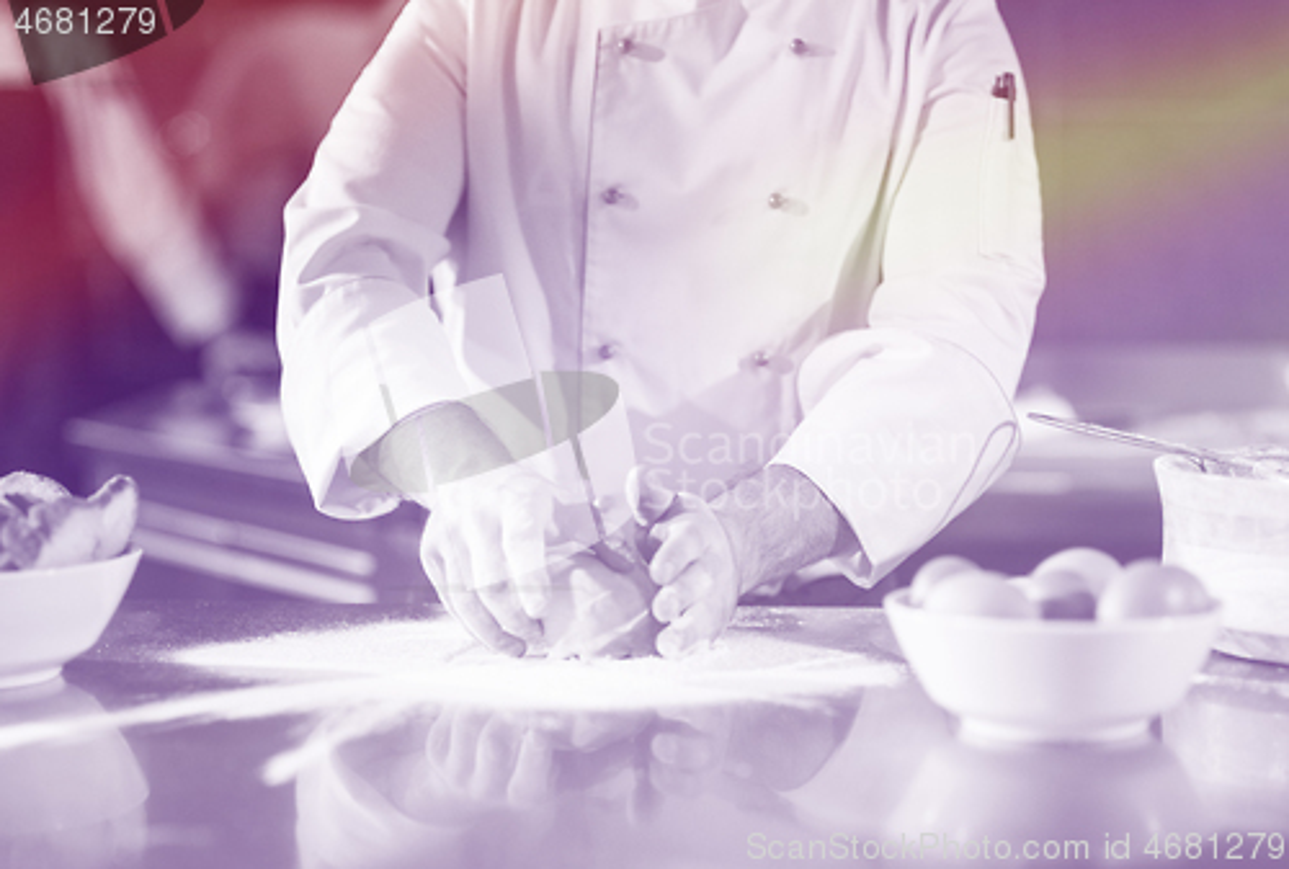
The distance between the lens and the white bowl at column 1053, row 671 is 36 in.
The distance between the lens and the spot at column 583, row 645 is 46 in.
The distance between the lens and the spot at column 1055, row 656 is 35 in.
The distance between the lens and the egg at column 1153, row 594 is 36 in.
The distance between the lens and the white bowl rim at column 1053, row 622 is 36 in.
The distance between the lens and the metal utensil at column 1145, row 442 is 46 in.
